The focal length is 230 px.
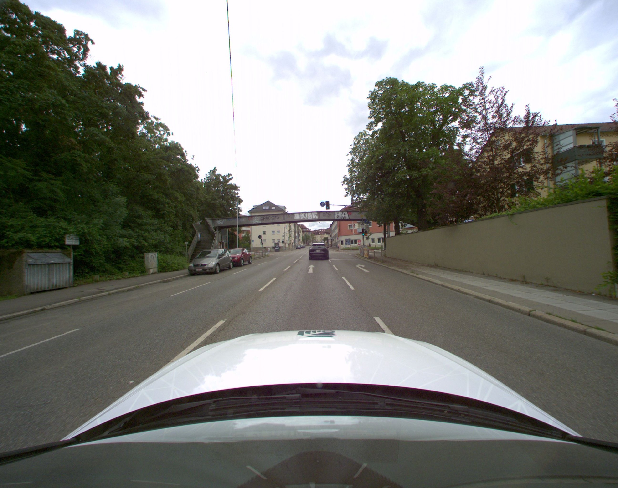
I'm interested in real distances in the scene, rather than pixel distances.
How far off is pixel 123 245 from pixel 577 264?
18940 mm

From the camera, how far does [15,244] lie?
8.90 meters

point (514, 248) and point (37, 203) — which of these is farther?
point (37, 203)

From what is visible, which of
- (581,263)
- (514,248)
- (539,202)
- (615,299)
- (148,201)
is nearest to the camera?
(615,299)

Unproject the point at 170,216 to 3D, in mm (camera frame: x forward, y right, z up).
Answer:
(18687, -11579, 2060)

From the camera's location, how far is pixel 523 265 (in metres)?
7.33

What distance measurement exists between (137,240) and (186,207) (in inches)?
344

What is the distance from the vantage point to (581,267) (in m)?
5.72

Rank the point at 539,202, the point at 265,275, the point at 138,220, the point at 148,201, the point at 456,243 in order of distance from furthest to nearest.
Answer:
the point at 148,201, the point at 138,220, the point at 265,275, the point at 456,243, the point at 539,202

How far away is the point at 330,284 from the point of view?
8796 millimetres

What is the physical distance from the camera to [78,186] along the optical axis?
45.4ft

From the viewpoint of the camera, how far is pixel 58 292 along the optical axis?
29.2ft

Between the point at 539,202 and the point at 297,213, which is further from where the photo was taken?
the point at 297,213

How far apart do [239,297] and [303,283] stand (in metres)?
2.87

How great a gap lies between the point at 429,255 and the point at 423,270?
8.66ft

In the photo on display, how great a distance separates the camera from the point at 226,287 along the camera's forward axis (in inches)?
357

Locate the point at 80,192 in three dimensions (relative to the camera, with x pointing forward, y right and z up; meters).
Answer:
(14.71, -14.80, 3.15)

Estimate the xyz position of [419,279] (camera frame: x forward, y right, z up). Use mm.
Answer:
(9466, 4367, -1505)

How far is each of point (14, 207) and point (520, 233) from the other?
20675 millimetres

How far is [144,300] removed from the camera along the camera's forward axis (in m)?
7.51

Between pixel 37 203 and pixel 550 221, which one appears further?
pixel 37 203

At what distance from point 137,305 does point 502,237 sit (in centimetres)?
1197

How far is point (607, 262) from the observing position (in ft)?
17.1
